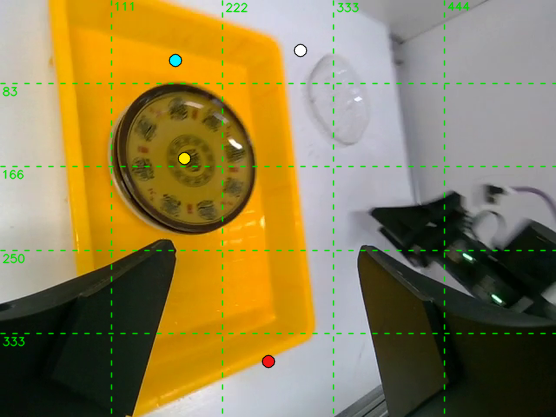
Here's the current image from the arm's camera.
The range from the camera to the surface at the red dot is 17.1 in.
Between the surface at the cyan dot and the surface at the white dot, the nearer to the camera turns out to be the surface at the cyan dot.
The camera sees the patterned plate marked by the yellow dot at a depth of 13.7 in.
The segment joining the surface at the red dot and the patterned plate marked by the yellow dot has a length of 10.8 in.
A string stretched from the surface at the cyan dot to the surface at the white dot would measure 9.0 in.
